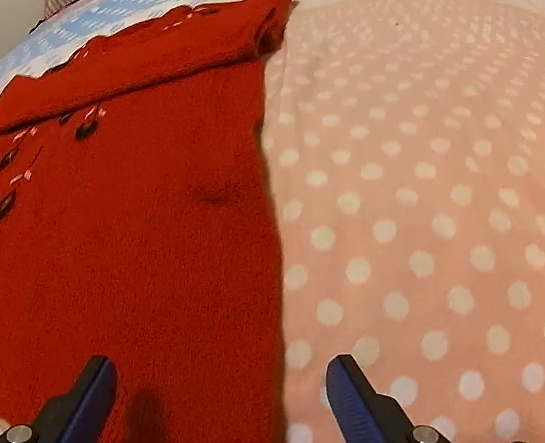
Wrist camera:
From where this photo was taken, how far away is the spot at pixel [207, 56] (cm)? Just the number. 26.9
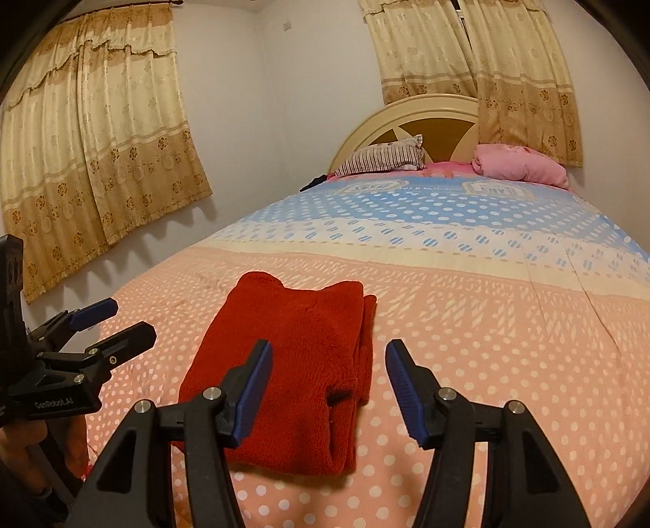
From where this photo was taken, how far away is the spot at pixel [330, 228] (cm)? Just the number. 63.2
